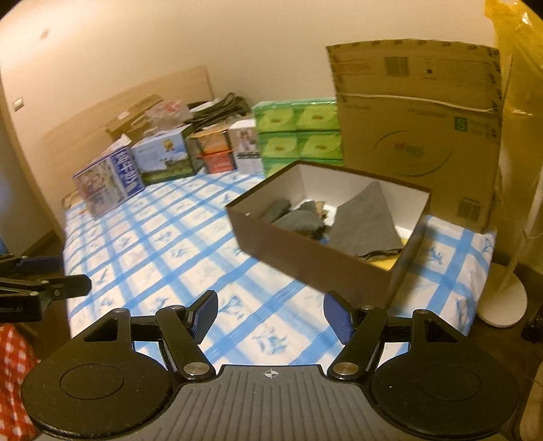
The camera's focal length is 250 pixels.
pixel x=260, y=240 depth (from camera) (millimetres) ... 479
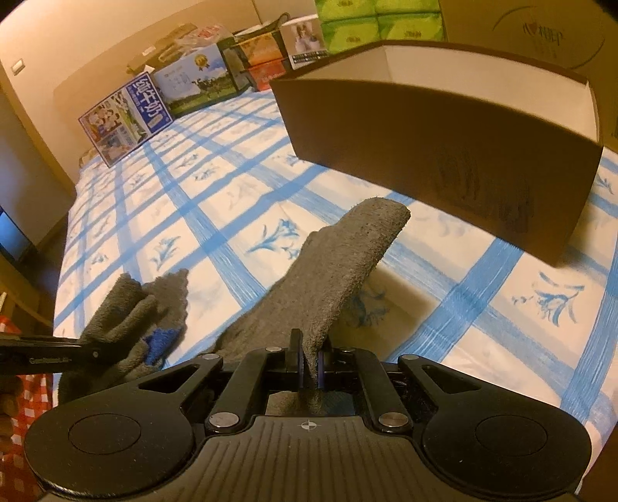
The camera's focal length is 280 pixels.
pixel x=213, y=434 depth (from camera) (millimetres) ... 53
